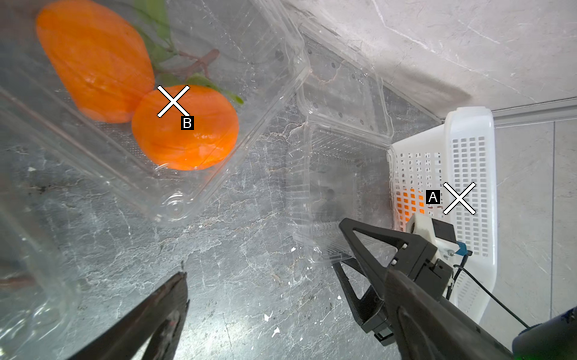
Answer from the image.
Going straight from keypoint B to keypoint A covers 57.7 cm.
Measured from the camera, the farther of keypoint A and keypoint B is keypoint A.
